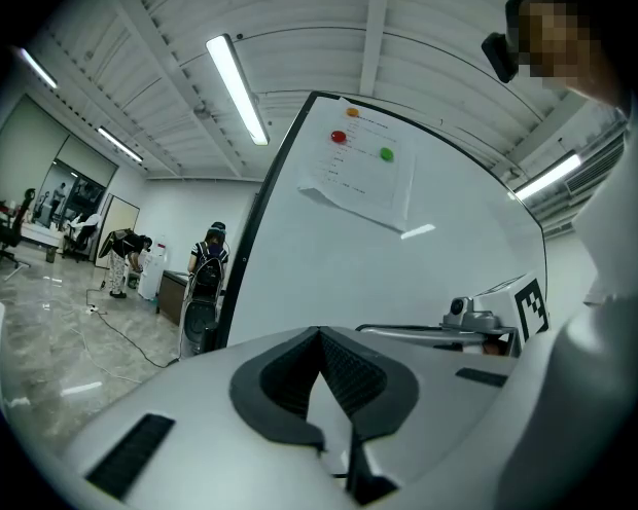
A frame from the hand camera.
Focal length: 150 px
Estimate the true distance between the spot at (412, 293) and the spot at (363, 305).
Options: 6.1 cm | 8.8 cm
8.8 cm
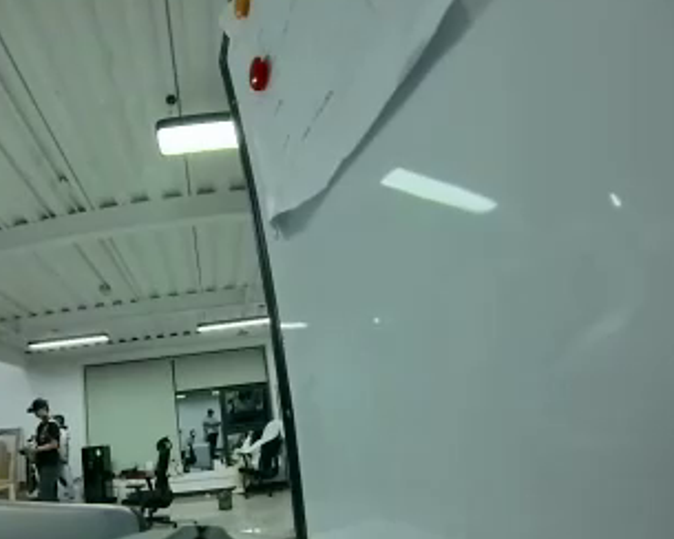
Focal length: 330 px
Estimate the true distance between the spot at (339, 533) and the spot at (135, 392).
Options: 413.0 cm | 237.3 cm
413.0 cm
